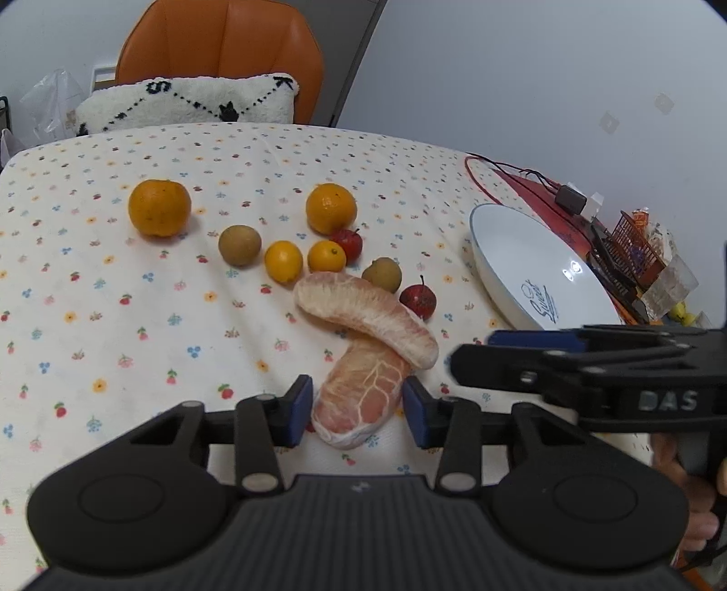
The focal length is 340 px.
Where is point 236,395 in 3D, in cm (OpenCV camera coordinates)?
(-6.0, 4.5, 15.3)

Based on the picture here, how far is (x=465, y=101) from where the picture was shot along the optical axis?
3.547 ft

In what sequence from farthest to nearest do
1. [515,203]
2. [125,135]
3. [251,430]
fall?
[515,203] > [125,135] > [251,430]

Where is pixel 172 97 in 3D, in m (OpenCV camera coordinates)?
(-0.346, -0.382, 0.469)

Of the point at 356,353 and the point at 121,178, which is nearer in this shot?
the point at 356,353

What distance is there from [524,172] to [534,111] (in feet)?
1.377

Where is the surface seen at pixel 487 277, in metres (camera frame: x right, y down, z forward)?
(0.100, -0.020, 0.250)

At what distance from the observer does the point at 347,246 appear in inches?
9.17

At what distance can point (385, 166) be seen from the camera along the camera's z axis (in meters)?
0.385

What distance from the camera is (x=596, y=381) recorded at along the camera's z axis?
0.268 ft

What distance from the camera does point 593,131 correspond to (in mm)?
719

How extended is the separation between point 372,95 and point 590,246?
1436mm

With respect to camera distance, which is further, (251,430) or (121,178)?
(121,178)

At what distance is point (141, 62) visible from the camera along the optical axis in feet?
1.400

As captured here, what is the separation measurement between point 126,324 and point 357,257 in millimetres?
161

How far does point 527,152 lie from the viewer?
934 mm

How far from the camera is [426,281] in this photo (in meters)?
0.259

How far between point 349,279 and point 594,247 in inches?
23.89

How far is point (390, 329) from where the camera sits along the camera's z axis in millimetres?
179

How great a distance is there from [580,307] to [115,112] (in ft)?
2.491

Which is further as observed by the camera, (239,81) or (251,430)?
(239,81)

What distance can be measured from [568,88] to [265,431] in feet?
3.852

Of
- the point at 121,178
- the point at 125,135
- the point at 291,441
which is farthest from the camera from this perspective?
the point at 125,135
